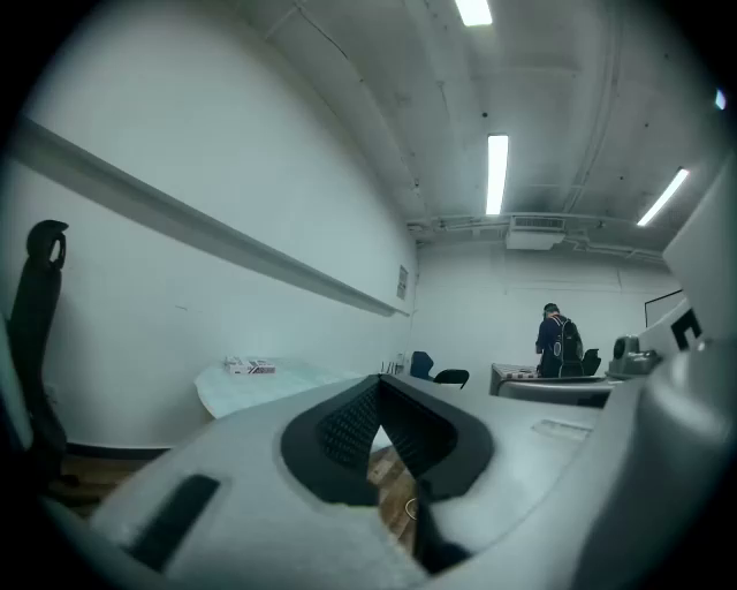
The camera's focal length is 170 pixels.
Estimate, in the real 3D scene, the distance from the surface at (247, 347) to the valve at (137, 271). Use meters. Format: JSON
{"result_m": null}
Locate the small printed box with one point. Format: JSON
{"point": [249, 367]}
